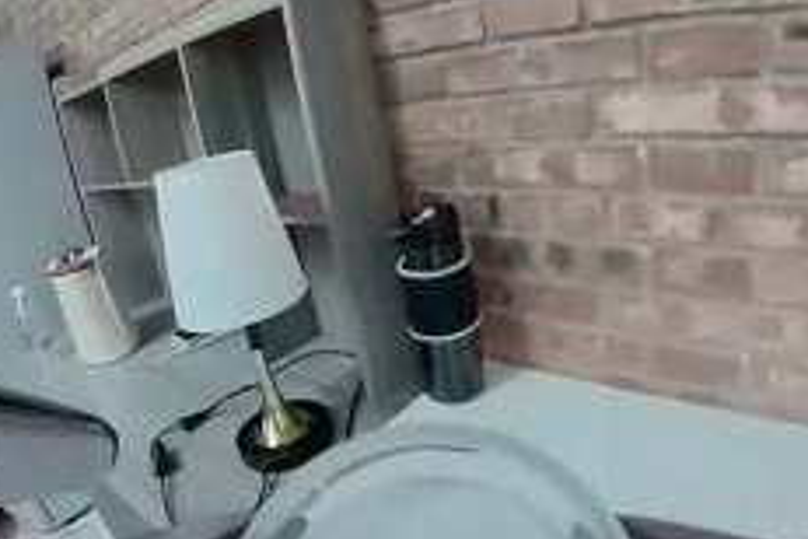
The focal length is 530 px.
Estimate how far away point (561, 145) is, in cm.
57.4
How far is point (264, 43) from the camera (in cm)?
77.1
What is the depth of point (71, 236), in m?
1.411
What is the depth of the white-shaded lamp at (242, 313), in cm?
57.7
